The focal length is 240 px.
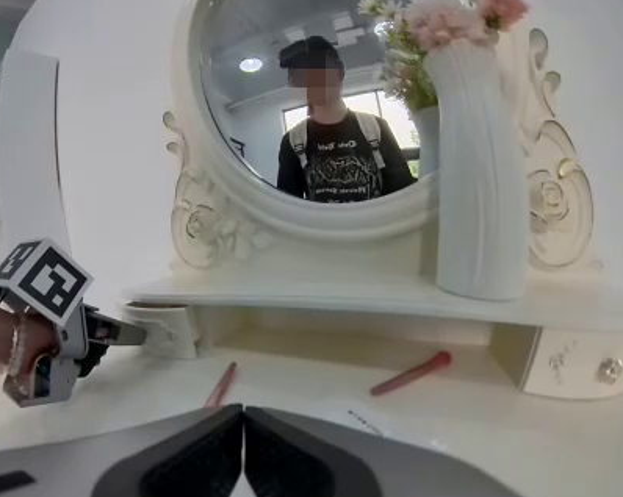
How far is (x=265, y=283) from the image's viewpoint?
1.052ft

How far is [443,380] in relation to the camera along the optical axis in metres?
0.22

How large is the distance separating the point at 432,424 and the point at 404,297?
4.62 inches

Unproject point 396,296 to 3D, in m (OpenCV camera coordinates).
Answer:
(0.086, 0.045, 0.235)

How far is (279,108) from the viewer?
0.37m

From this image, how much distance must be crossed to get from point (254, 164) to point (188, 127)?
0.14 meters

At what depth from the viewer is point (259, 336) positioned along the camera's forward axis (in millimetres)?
337

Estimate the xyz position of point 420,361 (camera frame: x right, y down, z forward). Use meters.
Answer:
(0.133, 0.127, 0.256)

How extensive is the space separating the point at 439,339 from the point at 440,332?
0.01 m

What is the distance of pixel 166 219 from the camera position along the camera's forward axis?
0.43 meters

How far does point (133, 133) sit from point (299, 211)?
45.3 cm

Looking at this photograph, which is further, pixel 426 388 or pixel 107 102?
pixel 107 102

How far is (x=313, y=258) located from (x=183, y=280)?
231 millimetres

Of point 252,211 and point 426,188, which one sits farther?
point 252,211

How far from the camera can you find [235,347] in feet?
0.99

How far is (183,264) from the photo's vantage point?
410 millimetres

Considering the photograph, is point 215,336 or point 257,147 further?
point 257,147

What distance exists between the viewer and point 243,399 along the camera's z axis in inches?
7.70

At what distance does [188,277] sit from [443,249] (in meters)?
0.40

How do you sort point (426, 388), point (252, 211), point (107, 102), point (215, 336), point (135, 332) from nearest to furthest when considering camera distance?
point (426, 388)
point (135, 332)
point (215, 336)
point (252, 211)
point (107, 102)

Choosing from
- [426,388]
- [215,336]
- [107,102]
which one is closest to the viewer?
[426,388]

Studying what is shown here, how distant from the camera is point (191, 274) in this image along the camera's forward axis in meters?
0.41

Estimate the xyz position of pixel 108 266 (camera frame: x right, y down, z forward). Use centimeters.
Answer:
(-59.6, 3.1, 54.3)
